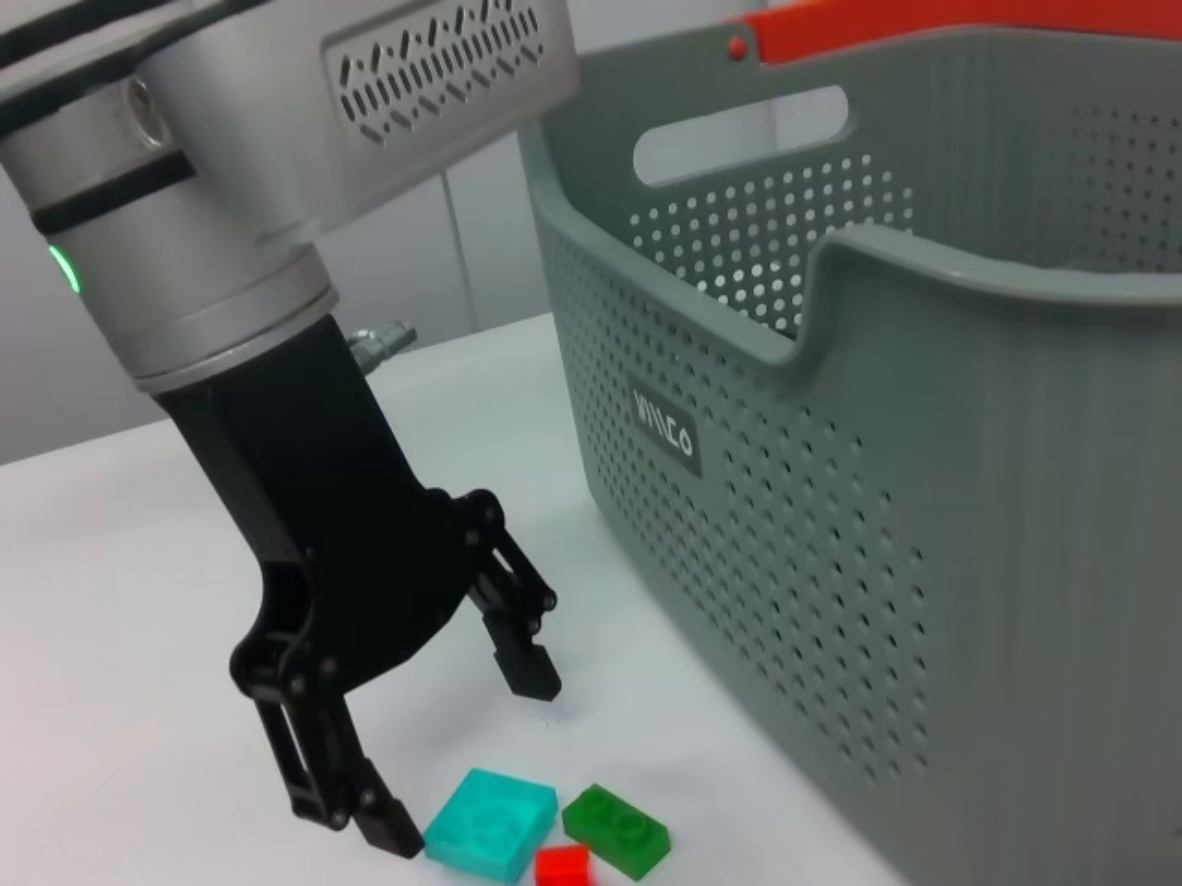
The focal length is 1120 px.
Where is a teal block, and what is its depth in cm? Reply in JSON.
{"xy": [494, 822], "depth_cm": 34.5}
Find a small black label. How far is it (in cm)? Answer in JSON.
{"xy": [667, 423], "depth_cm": 35.9}
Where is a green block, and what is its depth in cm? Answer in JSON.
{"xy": [614, 829], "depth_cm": 33.7}
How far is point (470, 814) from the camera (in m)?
0.349
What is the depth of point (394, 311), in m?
0.815
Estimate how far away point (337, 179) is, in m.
0.239
